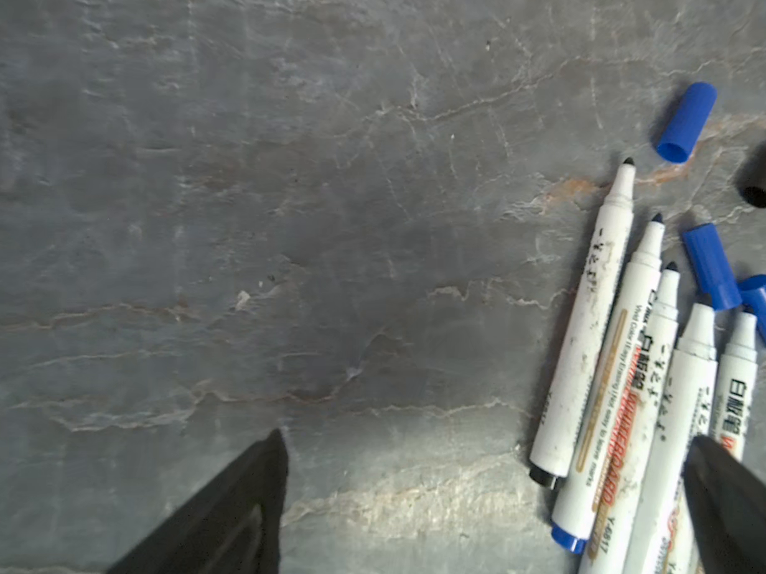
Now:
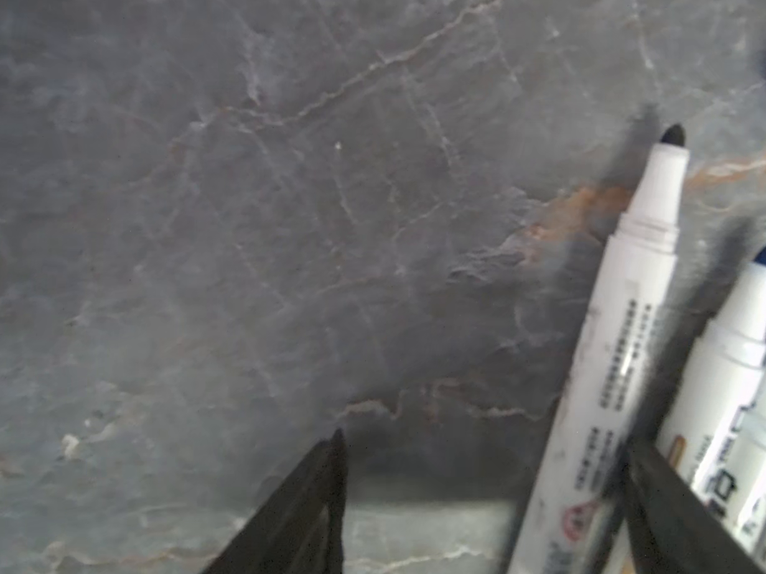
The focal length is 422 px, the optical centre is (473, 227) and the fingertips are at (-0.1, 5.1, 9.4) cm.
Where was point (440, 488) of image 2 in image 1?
[486, 352]
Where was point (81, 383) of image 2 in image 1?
[265, 254]
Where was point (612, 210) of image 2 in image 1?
[584, 192]
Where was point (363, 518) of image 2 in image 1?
[435, 372]
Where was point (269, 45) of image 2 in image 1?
[425, 81]
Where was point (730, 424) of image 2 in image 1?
[647, 300]
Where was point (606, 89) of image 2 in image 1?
[581, 133]
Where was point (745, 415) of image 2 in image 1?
[654, 297]
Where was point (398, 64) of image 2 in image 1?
[487, 103]
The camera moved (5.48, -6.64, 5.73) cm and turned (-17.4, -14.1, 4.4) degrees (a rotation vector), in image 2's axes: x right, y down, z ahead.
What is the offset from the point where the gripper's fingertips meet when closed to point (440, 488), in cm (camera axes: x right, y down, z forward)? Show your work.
Same point in image 1: (486, 352)
Lens distortion: small
With the camera's turn undone = (486, 352) rotated by (17.4, 14.1, -4.4) degrees = (596, 217)
Parallax in y = 217 - 488 = -271 px
Pixels from centre = 217 - 227 = -10 px
Depth = (focal length · move down - pixels from centre · move ahead) / parallax = (422 · (-6.64) - (-10) · 5.73) / (-271) = (-2802.08 - (-57.3)) / (-271) = -2744.78 / (-271) = 10.1 cm
Right of the camera ≈ -0.8 cm
Down from the camera ≈ 5.9 cm
Offset = (right, down, depth) - fingertips = (-0.8, 5.9, 10.1) - (-0.1, 5.1, 9.4) = (-0.7, 0.8, 0.7) cm
Would closing now pinch that exact spot? maybe
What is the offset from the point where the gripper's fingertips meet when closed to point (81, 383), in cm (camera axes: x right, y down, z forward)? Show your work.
Same point in image 1: (265, 254)
Lens distortion: small
With the camera's turn undone = (265, 254) rotated by (17.4, 14.1, -4.4) degrees = (377, 138)
Parallax in x = 377 - 81 = 296 px
Pixels from centre = 377 - 473 = -96 px
Depth = (focal length · move right - pixels from centre · move ahead) / parallax = (422 · 5.48 - (-96) · 5.73) / 296 = (2312.56 - (-550.08)) / 296 = 2862.64 / 296 = 9.7 cm
Right of the camera ≈ -9.0 cm
Down from the camera ≈ 3.4 cm
Offset = (right, down, depth) - fingertips = (-9.0, 3.4, 9.7) - (-0.1, 5.1, 9.4) = (-8.9, -1.7, 0.3) cm
Would closing now pinch that exact spot? no
